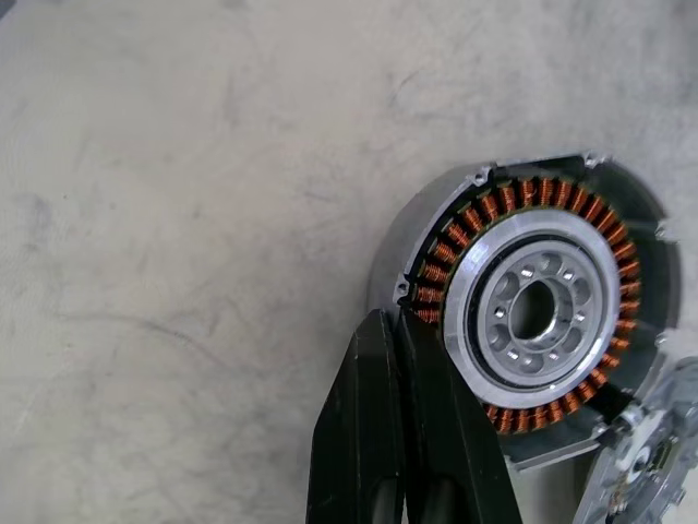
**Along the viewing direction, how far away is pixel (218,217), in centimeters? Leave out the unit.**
11

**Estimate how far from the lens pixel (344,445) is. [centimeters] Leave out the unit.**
6

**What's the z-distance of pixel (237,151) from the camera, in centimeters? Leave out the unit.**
11

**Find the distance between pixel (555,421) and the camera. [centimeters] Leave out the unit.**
12

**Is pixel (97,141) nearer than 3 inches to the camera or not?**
No

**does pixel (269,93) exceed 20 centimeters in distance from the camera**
No

